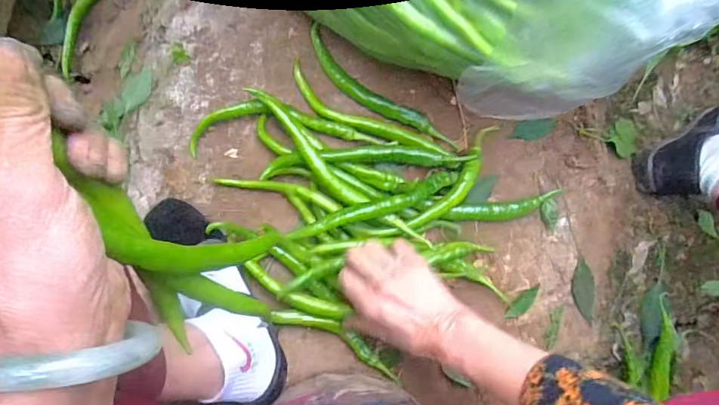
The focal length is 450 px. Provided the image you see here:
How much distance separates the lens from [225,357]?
41.7cm

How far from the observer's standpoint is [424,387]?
1.770 ft

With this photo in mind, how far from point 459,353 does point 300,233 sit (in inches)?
8.49

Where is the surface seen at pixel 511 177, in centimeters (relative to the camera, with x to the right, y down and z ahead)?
(20.0, -3.2, 59.6)

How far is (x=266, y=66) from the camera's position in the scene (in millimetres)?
581

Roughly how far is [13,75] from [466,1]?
1.021 ft

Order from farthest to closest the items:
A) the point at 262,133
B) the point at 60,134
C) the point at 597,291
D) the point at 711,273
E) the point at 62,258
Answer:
the point at 711,273
the point at 597,291
the point at 262,133
the point at 60,134
the point at 62,258

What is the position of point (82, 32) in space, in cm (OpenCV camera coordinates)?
(-41.1, -25.2, 67.4)

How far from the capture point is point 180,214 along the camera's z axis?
506 mm

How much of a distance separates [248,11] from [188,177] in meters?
0.230

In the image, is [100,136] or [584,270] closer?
[100,136]

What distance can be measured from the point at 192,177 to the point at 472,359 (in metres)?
0.378

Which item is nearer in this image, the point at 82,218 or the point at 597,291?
the point at 82,218

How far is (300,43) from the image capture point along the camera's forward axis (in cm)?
59.0

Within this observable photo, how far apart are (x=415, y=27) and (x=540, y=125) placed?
0.288 m

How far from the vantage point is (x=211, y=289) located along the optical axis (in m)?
0.278

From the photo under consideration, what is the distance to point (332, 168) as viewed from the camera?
1.775 ft

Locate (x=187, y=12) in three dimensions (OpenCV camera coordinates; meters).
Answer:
(-0.219, -0.242, 0.577)

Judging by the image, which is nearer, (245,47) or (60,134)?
(60,134)

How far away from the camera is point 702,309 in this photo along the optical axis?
743 mm

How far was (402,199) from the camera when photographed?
1.702 ft

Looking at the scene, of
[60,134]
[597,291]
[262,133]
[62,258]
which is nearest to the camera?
[62,258]

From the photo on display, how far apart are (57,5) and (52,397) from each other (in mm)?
695
